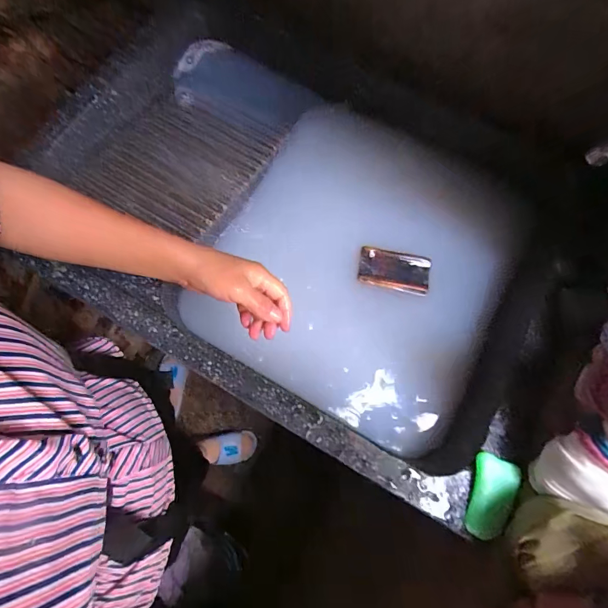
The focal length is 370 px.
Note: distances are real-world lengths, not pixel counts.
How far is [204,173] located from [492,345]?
0.54m

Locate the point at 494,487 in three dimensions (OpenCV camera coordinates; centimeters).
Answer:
(21.7, 21.1, 44.6)

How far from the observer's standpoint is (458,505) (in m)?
0.45

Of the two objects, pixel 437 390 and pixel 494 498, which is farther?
pixel 437 390

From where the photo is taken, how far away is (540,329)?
1.833 ft

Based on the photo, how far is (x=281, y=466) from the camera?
121.9 centimetres

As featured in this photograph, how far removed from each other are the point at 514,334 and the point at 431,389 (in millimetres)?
157

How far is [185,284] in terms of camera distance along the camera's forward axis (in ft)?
1.19

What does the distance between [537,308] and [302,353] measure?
0.40 metres

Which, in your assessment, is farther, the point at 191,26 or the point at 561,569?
the point at 191,26

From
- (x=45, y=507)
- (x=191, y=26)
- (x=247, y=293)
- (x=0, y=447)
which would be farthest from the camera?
(x=191, y=26)

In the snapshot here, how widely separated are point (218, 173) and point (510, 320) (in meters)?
0.51

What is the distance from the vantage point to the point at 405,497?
1.430 feet

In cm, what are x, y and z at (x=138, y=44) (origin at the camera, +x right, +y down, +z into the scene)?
(-27.1, -42.1, 56.6)

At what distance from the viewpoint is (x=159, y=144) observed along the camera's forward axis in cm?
59.4

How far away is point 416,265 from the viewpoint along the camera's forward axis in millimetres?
603

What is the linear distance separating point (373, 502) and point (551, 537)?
816 mm

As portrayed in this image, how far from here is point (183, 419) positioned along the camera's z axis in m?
1.19

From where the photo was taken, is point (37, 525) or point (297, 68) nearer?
point (37, 525)

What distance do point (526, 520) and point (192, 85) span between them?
32.41 inches

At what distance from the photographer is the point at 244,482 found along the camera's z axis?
1208 mm

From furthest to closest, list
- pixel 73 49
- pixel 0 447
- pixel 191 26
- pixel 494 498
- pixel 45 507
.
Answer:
pixel 191 26 → pixel 73 49 → pixel 494 498 → pixel 45 507 → pixel 0 447

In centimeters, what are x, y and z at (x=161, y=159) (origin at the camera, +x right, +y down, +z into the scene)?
(-24.3, -24.5, 59.8)
